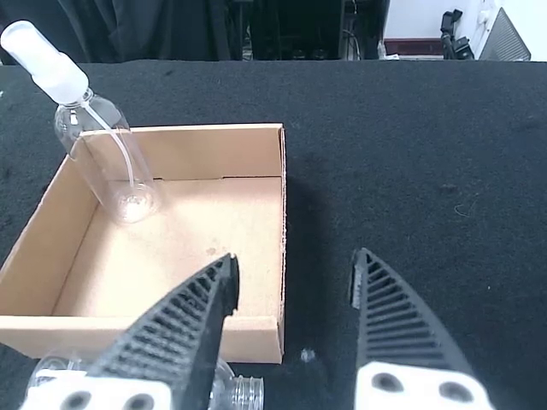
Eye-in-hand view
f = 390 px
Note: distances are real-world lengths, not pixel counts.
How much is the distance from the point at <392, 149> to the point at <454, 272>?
108 mm

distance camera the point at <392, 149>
302 mm

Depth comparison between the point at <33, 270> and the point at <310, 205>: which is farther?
the point at <310, 205>

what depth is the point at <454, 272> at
235 mm

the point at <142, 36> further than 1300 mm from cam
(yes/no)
no

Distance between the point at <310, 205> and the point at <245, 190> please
49 mm

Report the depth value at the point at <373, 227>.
260 mm

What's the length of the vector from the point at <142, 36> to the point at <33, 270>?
490 mm

